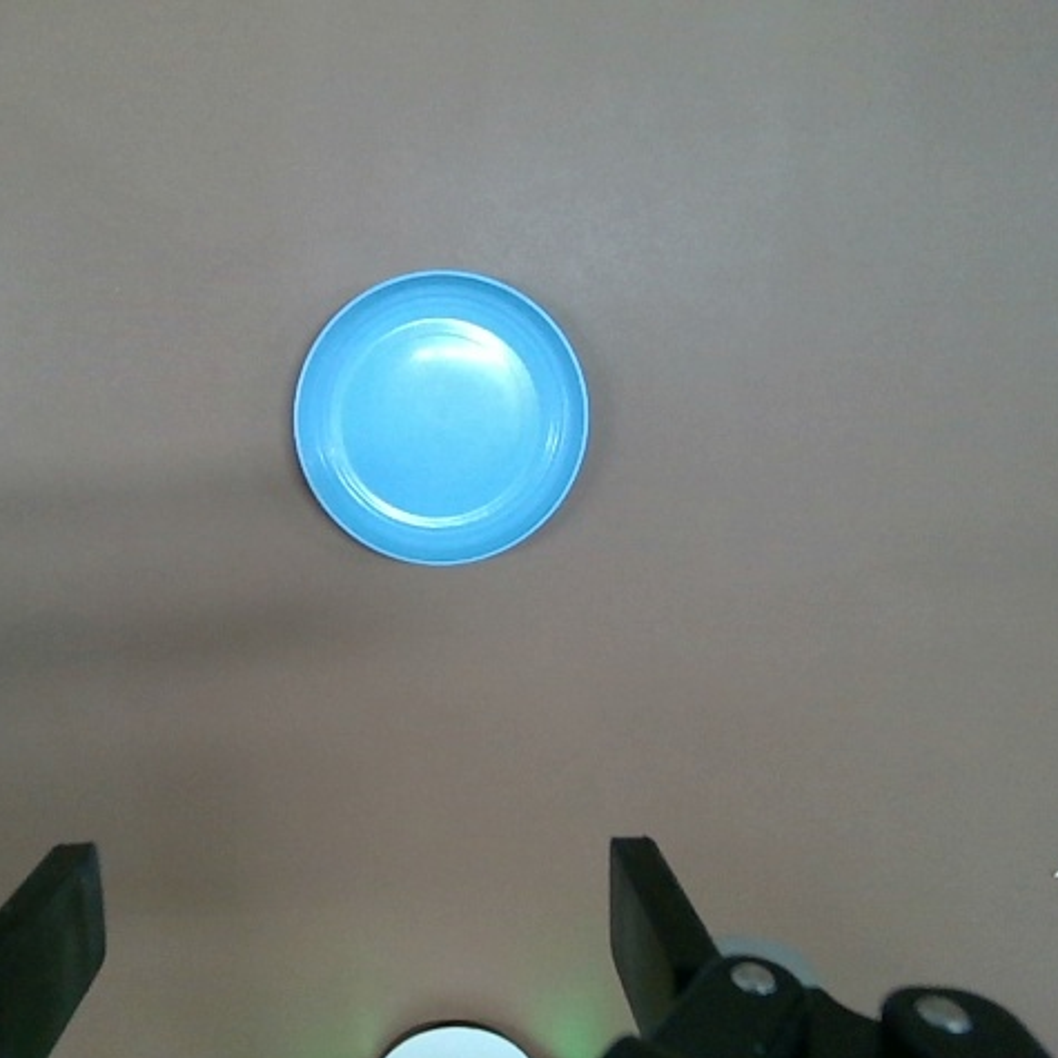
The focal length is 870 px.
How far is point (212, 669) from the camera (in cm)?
64.1
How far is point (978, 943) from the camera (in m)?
0.694
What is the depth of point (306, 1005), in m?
0.705
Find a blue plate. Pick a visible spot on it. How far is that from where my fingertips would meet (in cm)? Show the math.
Where the fingertips would meet: at (358, 852), depth: about 16.4 cm
Blue plate: at (442, 417), depth: about 59.6 cm
Forward = object depth - fingertip depth = 59.6 - 16.4 = 43.2 cm
Right of the fingertips: about 3.0 cm
Down from the fingertips: about -14.3 cm
Straight-line distance = sqrt(forward^2 + right^2 + down^2) = sqrt(43.2^2 + 3.0^2 + (-14.3)^2) = 45.6 cm
